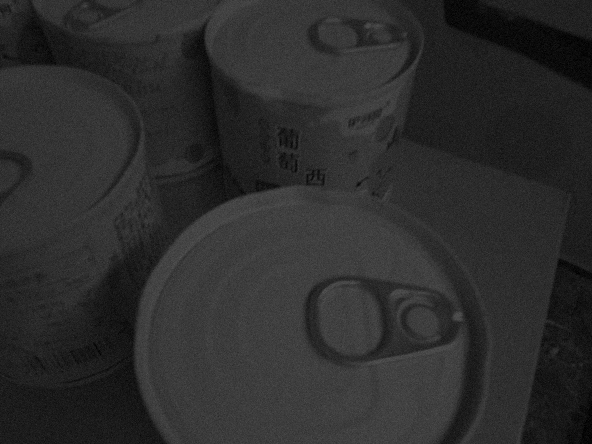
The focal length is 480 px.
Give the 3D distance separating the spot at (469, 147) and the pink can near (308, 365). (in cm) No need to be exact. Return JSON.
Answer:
{"result_cm": 67}
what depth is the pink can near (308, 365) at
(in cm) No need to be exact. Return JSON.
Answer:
{"result_cm": 10}
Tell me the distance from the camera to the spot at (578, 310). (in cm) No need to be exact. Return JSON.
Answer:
{"result_cm": 60}
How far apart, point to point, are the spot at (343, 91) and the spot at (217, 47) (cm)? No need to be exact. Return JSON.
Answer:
{"result_cm": 5}
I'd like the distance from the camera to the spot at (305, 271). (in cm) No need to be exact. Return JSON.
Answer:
{"result_cm": 11}
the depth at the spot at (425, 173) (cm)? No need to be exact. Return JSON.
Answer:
{"result_cm": 22}
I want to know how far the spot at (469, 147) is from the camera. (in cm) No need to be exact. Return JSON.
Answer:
{"result_cm": 71}
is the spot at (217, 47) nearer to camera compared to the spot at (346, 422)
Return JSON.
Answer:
{"result": false}
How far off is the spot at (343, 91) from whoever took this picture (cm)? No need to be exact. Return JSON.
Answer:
{"result_cm": 16}
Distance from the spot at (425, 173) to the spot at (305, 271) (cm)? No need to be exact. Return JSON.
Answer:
{"result_cm": 13}
